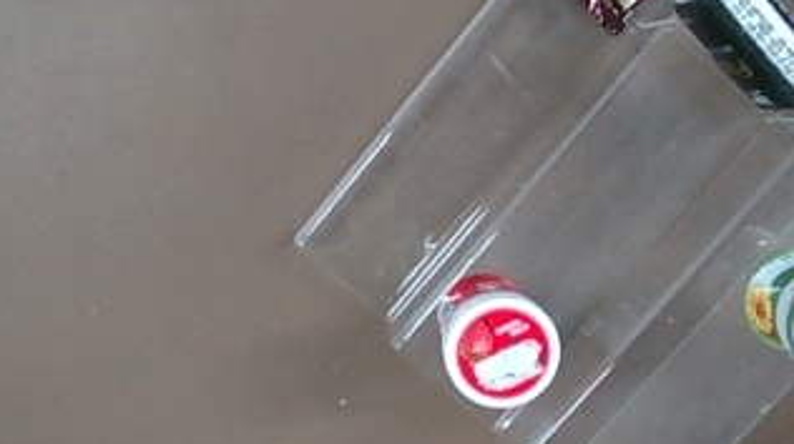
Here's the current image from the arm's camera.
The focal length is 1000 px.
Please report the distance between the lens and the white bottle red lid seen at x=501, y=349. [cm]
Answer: From where the picture was taken, the white bottle red lid seen at x=501, y=349 is about 41.4 centimetres away.
